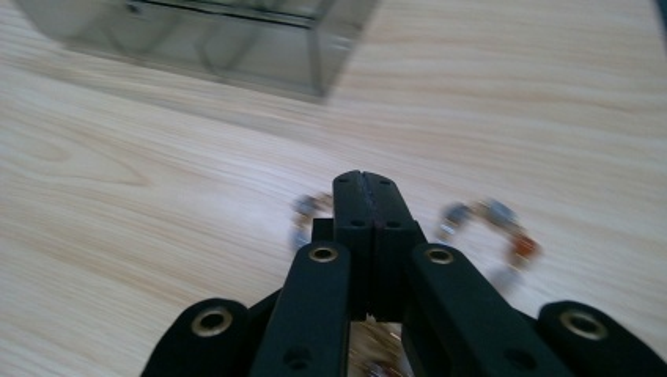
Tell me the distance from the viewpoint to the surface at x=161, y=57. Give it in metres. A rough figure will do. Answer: 0.19 metres
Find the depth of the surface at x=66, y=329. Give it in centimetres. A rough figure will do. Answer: 12 centimetres
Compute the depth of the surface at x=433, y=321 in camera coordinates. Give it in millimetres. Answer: 61 millimetres
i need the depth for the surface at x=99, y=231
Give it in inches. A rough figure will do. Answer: 5 inches
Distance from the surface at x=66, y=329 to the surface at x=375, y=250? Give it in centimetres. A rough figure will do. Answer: 12 centimetres
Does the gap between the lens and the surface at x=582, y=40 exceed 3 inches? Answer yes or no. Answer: yes
